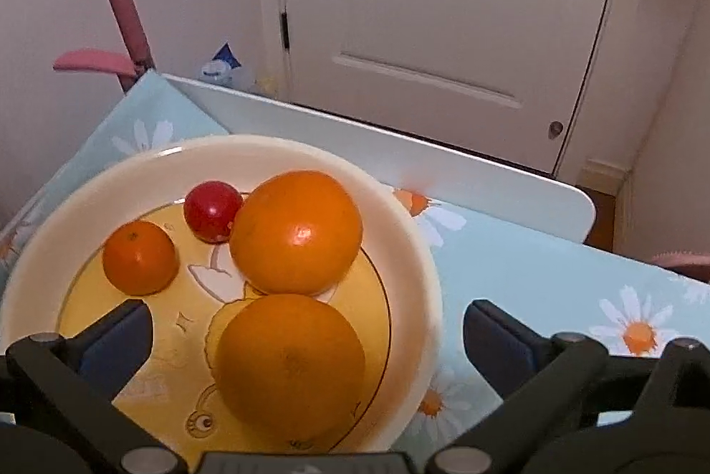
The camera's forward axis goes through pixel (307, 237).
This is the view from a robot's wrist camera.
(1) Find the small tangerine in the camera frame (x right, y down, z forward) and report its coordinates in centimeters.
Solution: (-7.7, 3.5, 24.2)
